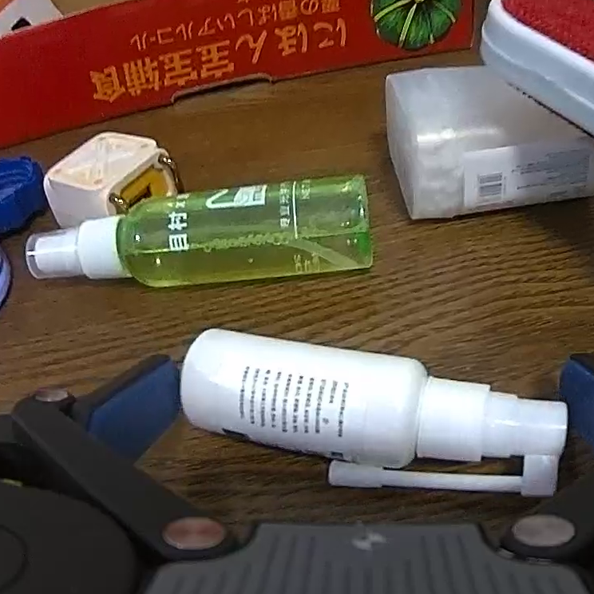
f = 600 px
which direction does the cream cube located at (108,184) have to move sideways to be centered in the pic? right
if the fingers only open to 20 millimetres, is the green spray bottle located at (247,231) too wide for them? yes
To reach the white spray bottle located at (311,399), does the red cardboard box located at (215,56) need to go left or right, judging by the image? right
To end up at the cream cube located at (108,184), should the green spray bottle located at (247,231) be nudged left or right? left
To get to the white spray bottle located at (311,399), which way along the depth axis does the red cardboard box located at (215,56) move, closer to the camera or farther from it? closer
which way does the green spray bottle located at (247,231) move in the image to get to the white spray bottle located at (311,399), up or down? down
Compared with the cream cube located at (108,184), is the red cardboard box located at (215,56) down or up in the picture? up
